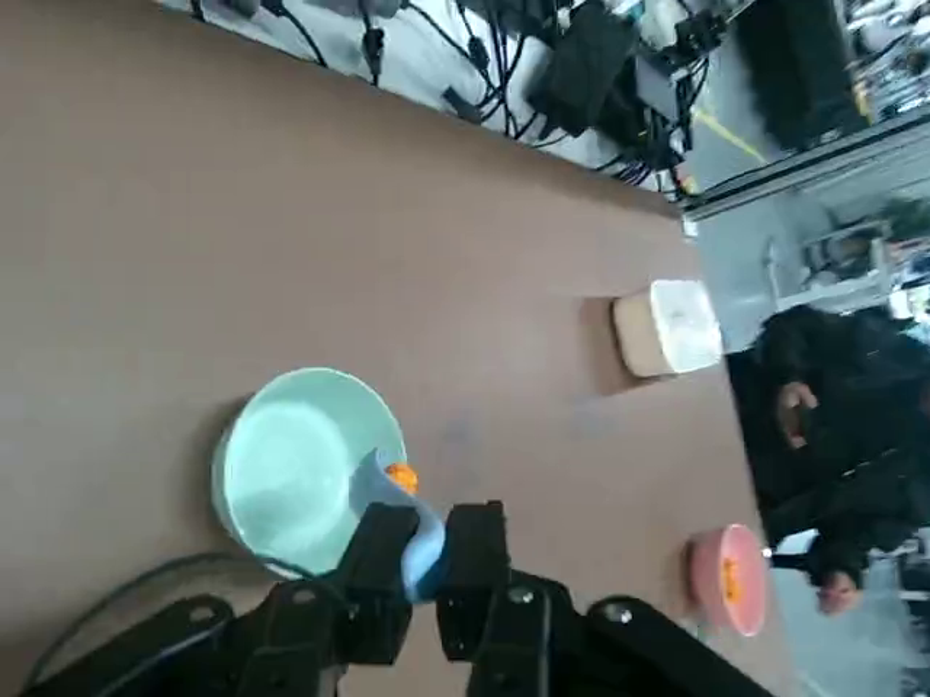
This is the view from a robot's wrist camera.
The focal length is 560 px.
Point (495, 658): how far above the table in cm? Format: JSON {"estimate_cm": 26.7}
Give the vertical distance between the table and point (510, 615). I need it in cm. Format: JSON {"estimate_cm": 26.2}
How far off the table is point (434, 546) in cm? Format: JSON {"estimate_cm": 23.3}
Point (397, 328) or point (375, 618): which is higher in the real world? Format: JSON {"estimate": "point (375, 618)"}
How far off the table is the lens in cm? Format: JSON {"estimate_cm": 32.9}
